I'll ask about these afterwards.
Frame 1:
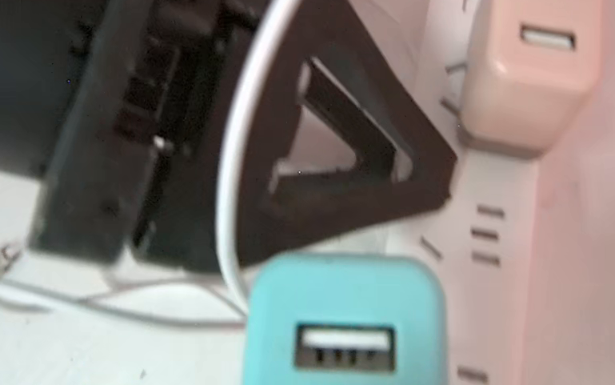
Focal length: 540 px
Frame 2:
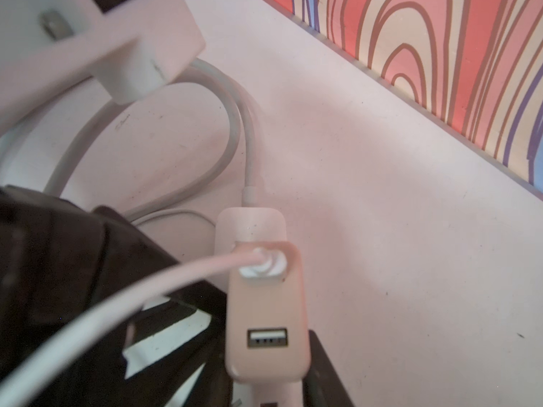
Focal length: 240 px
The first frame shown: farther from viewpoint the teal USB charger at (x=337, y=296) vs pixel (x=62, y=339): Pixel (x=62, y=339).
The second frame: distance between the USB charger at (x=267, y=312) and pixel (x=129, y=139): 16.7 cm.
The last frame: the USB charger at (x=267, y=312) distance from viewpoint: 7.6 cm.
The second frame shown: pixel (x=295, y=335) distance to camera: 7.4 cm.
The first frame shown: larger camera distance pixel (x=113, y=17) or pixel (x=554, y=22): Pixel (x=554, y=22).
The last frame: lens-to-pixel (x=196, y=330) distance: 13.8 cm.
